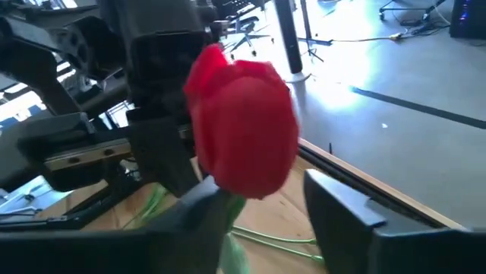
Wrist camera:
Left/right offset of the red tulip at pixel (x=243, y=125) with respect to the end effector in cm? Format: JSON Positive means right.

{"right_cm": -1.2}

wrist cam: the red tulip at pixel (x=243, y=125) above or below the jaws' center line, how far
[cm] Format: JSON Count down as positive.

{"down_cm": -3.7}

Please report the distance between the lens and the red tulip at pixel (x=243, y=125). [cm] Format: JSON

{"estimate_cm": 6.2}

